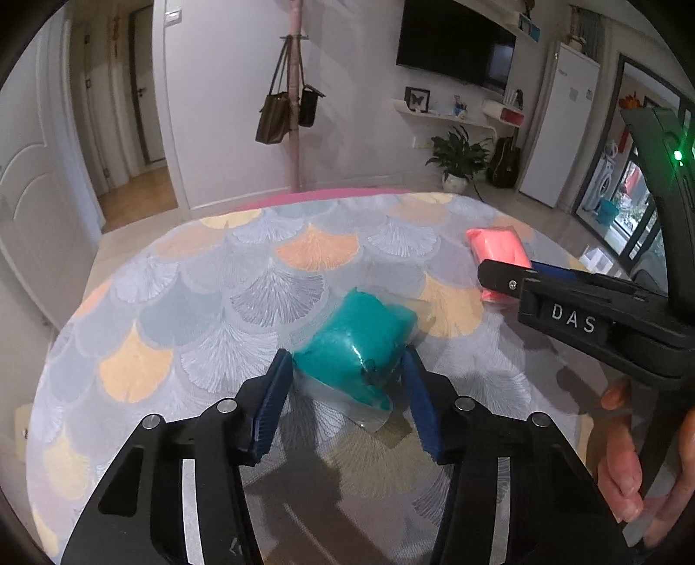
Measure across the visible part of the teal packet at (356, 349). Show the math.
Actual size ~ 4.0 cm
Opposite edges: (313, 337), (398, 362)
Size in the image = sqrt((398 - 313)**2 + (362 - 337)**2) = 89 px
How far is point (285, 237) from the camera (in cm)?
19.1
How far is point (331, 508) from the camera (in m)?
0.087
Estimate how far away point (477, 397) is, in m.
0.125
